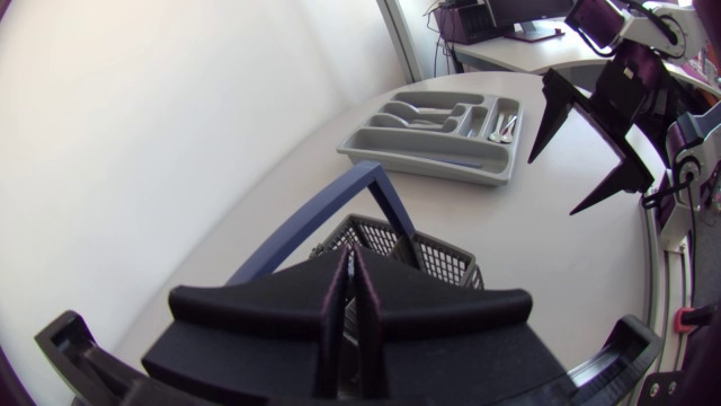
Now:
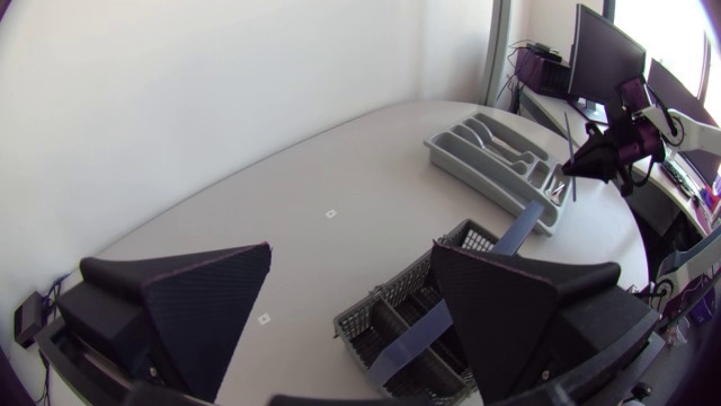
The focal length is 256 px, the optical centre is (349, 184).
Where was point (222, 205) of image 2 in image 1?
[186, 280]
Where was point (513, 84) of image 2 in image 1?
[445, 48]
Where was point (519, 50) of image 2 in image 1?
[434, 13]
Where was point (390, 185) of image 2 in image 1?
hidden
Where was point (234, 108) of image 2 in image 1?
[168, 193]
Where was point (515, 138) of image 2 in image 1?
[441, 97]
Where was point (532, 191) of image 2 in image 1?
[468, 143]
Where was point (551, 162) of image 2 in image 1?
[489, 102]
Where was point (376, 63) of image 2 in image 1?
[283, 96]
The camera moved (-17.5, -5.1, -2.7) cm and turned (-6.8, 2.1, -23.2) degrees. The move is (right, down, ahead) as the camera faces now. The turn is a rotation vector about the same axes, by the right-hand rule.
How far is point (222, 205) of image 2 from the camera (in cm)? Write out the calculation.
Same point in image 1: (186, 280)
Lens distortion: too large to triangulate
Depth ~ 52.2 cm
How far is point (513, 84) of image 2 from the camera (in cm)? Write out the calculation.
Same point in image 1: (445, 48)
Lens distortion: too large to triangulate
Depth ~ 117.6 cm
